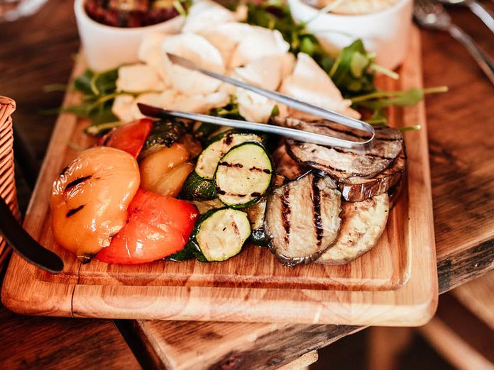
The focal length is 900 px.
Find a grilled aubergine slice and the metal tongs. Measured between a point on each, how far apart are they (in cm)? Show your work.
Grilled aubergine slice: at (344, 157), depth ~ 62.0 cm
Metal tongs: at (267, 127), depth ~ 64.4 cm
Offset across the image ~ 5.5 cm
Depth offset = 64.4 - 62.0 = 2.4 cm
Straight-line distance = sqrt(offset across the image**2 + depth offset**2) = sqrt(5.5**2 + 2.4**2) = 6.0 cm
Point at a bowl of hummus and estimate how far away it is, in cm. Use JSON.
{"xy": [355, 2], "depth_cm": 74.7}
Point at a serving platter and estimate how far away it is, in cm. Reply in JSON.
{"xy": [250, 270], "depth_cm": 61.4}
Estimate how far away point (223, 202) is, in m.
0.612
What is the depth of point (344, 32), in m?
0.738
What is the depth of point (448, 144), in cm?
71.2
